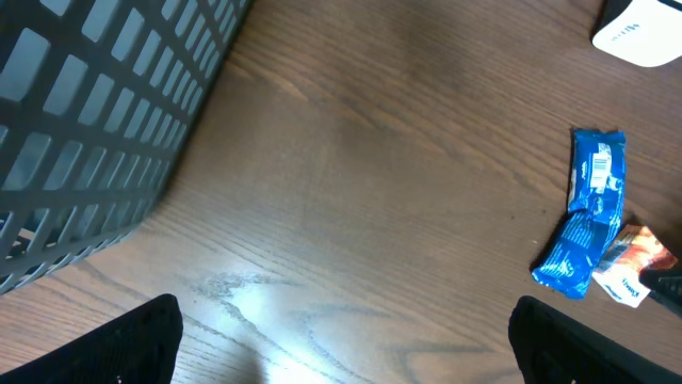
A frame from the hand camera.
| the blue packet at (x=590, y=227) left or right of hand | Right |
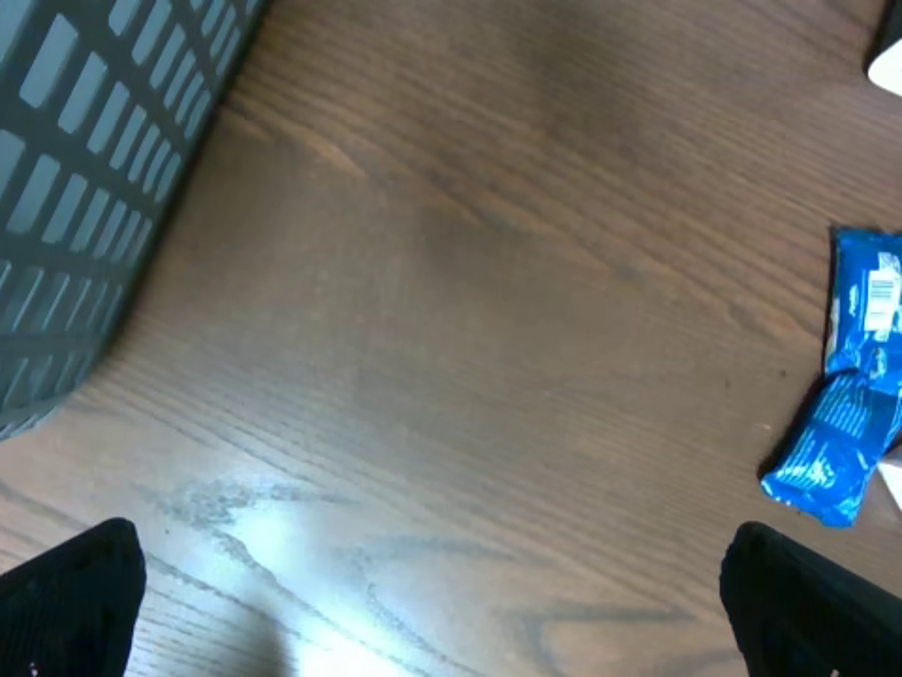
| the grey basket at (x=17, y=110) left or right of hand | Left |
